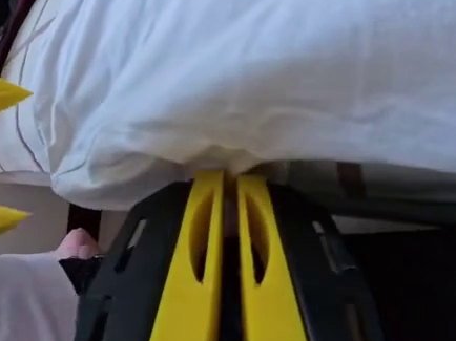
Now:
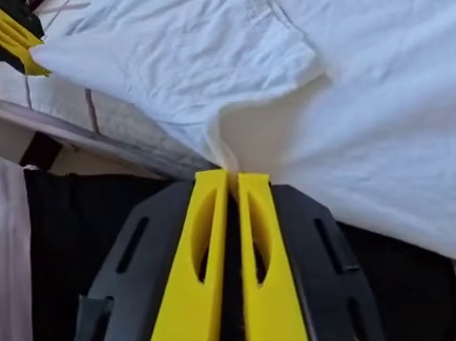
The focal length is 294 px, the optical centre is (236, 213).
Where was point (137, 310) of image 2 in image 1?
on the gripper
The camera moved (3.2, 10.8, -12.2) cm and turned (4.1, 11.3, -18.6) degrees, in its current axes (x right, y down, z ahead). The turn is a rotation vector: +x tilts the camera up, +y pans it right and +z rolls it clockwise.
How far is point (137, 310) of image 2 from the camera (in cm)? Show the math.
Match in image 1: it moves with the camera, so can't triangulate
Depth ≈ 7.0 cm
